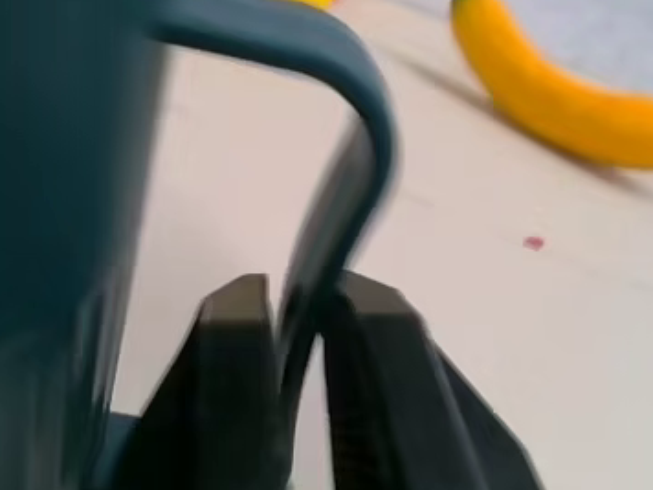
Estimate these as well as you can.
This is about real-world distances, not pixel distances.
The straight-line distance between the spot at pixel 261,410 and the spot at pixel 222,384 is 0.5 cm.
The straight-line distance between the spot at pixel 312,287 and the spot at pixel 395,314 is 1.0 cm.
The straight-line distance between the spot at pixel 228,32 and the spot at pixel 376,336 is 3.3 cm.
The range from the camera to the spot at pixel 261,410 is 6.4 cm.
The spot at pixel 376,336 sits 7.4 cm from the camera.
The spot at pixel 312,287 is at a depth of 8.2 cm.
